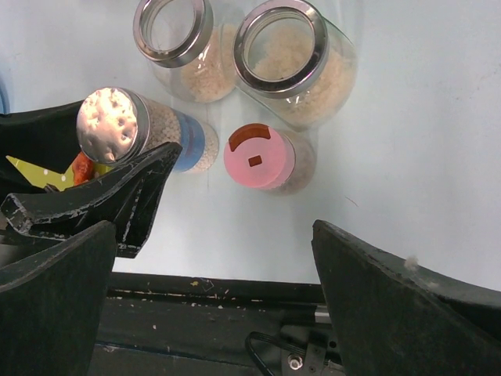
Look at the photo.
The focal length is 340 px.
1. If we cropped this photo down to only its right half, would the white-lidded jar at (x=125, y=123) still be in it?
no
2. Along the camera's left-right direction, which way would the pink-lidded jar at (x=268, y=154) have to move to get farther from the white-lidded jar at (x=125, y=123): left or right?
right
